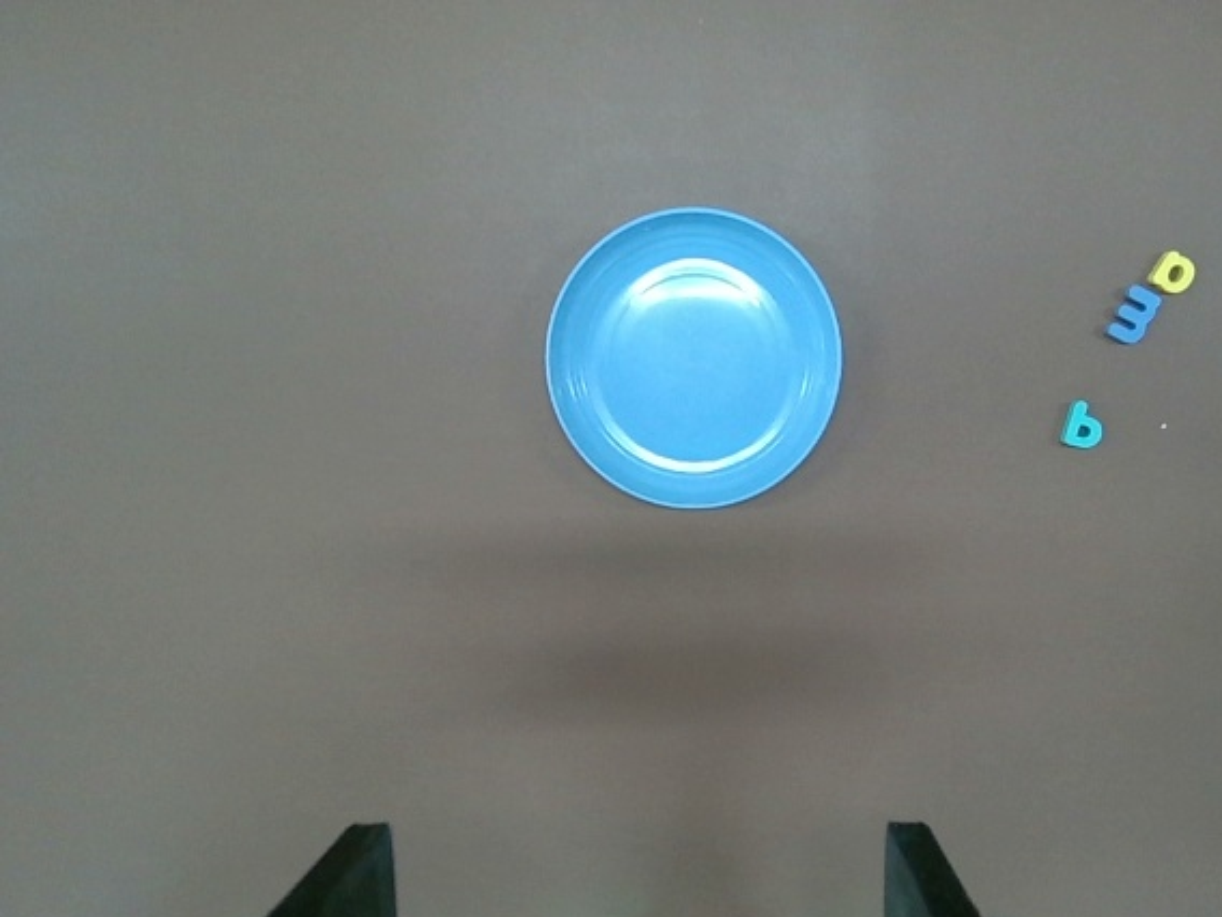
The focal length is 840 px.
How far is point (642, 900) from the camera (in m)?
0.67
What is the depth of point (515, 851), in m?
0.66
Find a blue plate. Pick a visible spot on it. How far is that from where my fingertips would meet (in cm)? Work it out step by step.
Where the fingertips would meet: pixel (642, 841), depth ≈ 16.4 cm
Blue plate: pixel (695, 334), depth ≈ 57.0 cm
Ahead = object depth − fingertip depth = 57.0 − 16.4 = 40.6 cm
Right of the fingertips ≈ 1.1 cm
Down from the fingertips ≈ -19.3 cm
Total distance = √(ahead² + right² + down²) = √(40.6² + 1.1² + (-19.3)²) = 45.0 cm
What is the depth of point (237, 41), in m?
0.53
